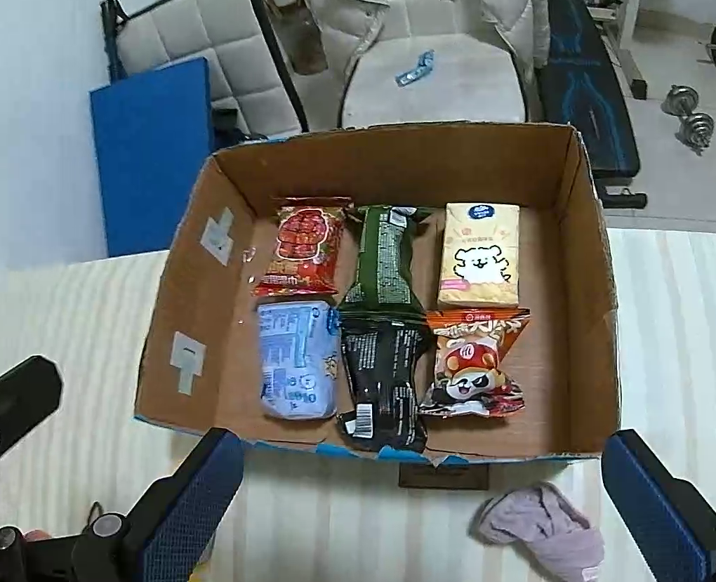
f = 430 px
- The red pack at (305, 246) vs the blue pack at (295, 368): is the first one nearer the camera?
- No
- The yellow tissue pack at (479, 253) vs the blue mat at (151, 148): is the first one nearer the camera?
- Yes
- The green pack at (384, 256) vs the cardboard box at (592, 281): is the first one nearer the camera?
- No
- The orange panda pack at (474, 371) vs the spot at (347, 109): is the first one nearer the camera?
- Yes
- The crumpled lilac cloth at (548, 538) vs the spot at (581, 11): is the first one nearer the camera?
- Yes
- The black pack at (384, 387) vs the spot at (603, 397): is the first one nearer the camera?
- No
